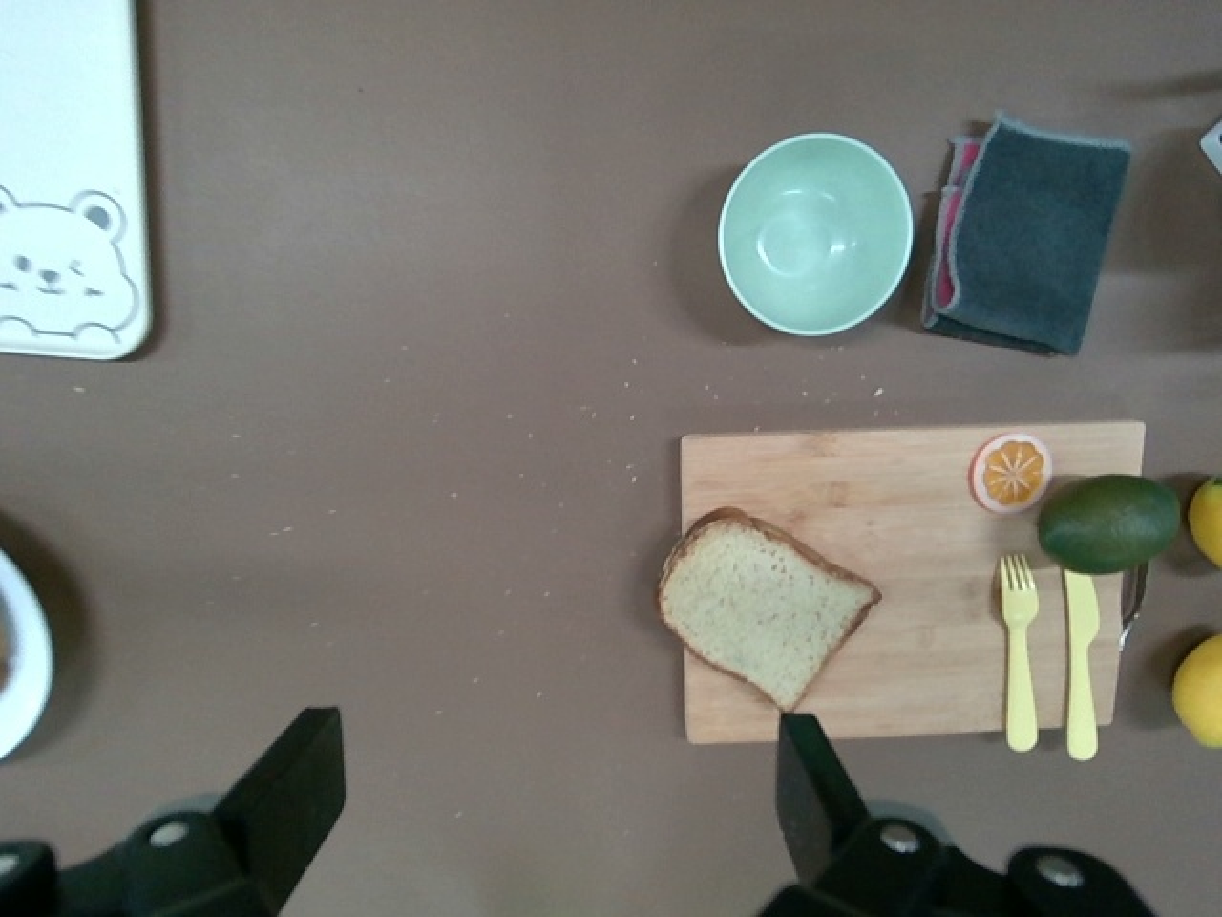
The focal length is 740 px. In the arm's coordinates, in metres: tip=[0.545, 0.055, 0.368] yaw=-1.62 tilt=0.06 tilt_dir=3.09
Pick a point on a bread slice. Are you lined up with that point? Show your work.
Bread slice: at (757, 602)
Spot straight below the gripper: (595, 453)
Error right in the picture ≈ 0.114 m
Error up in the picture ≈ -0.105 m
Picture right, in the arm's axes = (cos(yaw), sin(yaw)) = (cos(-1.62), sin(-1.62)) = (-0.049, -0.999)
Picture up, in the arm's axes = (-sin(yaw), cos(yaw)) = (0.999, -0.049)
Move = error right × picture right + error up × picture up = 0.114 × (-0.049, -0.999) + (-0.105) × (0.999, -0.049) = (-0.110, -0.109) m
Target = tip + move = (0.545, 0.055) + (-0.110, -0.109) = (0.435, -0.054) m
Length of the move = √((-0.110)² + (-0.109)²) = 0.155 m
Lined up (within 0.02 m)? 0.155 ≥ 0.02, so no
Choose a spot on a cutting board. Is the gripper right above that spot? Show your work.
Cutting board: at (881, 501)
Spot straight below the gripper: (595, 453)
Error right in the picture ≈ 0.204 m
Error up in the picture ≈ -0.036 m
Picture right, in the arm's axes = (cos(yaw), sin(yaw)) = (cos(-1.62), sin(-1.62)) = (-0.049, -0.999)
Picture up, in the arm's axes = (-sin(yaw), cos(yaw)) = (0.999, -0.049)
Move = error right × picture right + error up × picture up = 0.204 × (-0.049, -0.999) + (-0.036) × (0.999, -0.049) = (-0.046, -0.202) m
Target = tip + move = (0.545, 0.055) + (-0.046, -0.202) = (0.499, -0.147) m
Length of the move = √((-0.046)² + (-0.202)²) = 0.207 m
Lined up (within 0.02 m)? 0.207 ≥ 0.02, so no
